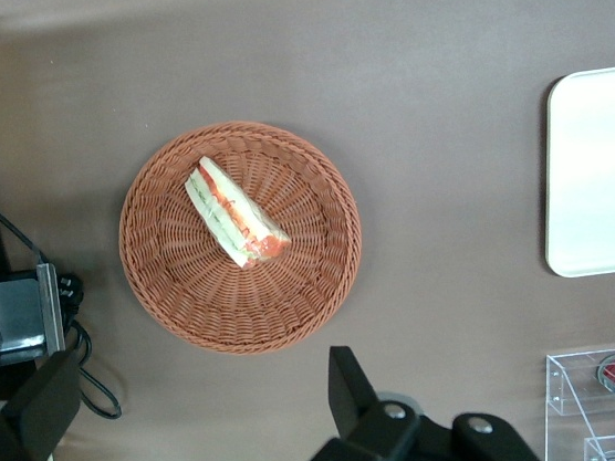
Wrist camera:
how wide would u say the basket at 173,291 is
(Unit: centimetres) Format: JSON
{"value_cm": 29.1}
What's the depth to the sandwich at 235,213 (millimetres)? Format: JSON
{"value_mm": 462}
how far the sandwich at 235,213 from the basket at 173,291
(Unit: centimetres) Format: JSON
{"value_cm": 17.3}
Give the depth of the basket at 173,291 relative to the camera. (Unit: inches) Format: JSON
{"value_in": 22.3}
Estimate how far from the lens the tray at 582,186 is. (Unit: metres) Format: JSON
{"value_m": 0.552}
